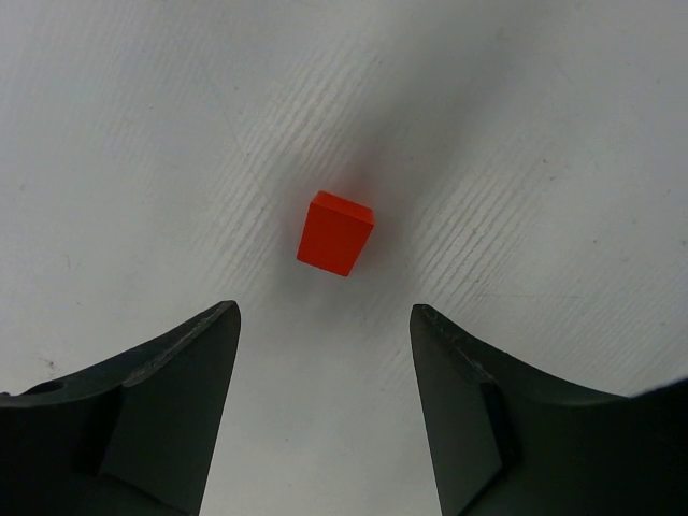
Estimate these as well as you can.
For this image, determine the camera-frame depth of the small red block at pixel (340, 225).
16.5 centimeters
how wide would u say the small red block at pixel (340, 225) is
2.5 centimeters
